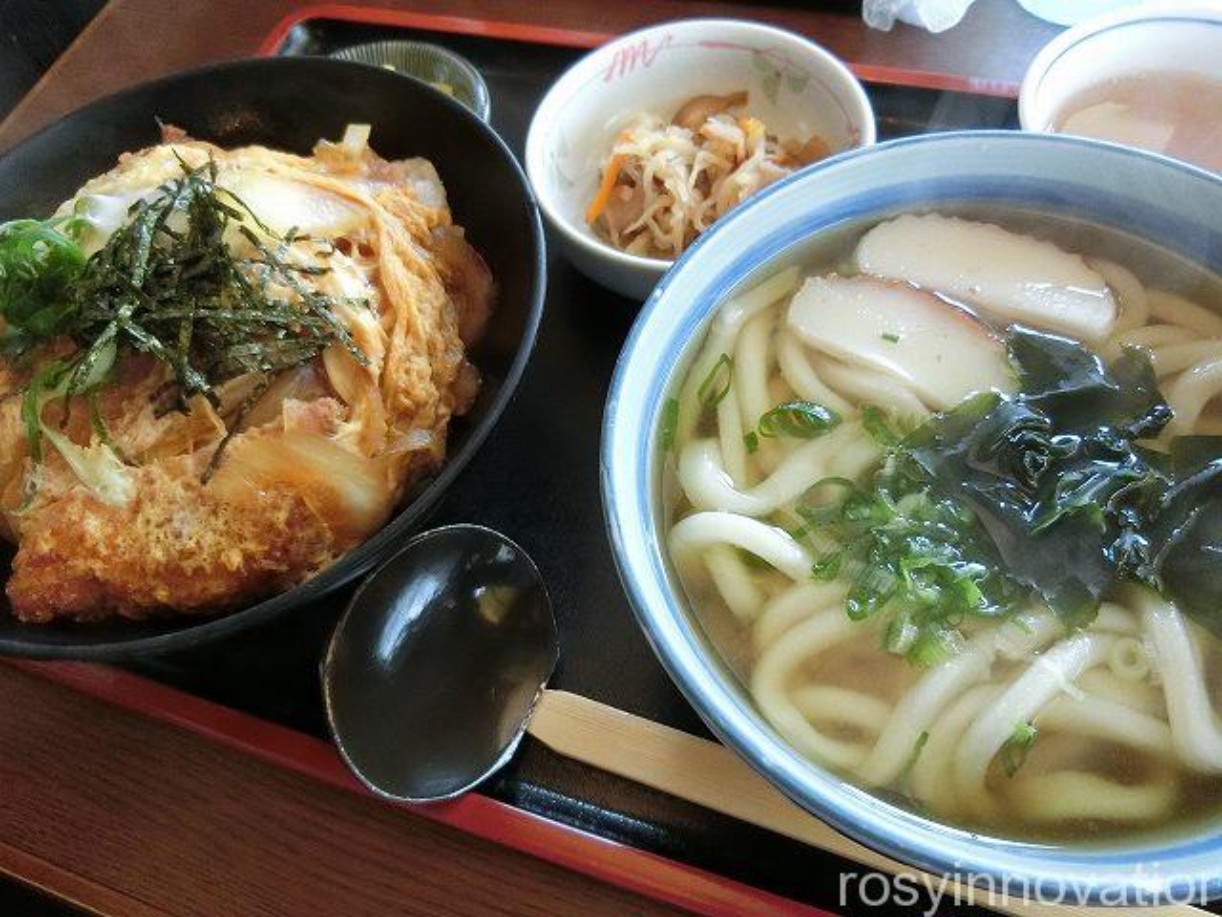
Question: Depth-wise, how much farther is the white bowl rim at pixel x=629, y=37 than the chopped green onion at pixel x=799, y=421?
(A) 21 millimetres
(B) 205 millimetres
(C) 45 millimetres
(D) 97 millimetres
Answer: (D) 97 millimetres

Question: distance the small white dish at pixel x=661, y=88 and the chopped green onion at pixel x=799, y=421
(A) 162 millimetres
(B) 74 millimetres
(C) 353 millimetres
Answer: (A) 162 millimetres

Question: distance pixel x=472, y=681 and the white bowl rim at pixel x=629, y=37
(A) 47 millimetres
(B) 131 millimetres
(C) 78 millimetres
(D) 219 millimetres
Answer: (D) 219 millimetres

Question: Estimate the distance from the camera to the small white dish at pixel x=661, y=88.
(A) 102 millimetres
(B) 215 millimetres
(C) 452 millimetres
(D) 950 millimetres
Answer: (C) 452 millimetres

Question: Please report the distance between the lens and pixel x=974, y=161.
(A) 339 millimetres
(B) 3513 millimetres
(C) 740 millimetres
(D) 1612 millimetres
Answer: (A) 339 millimetres

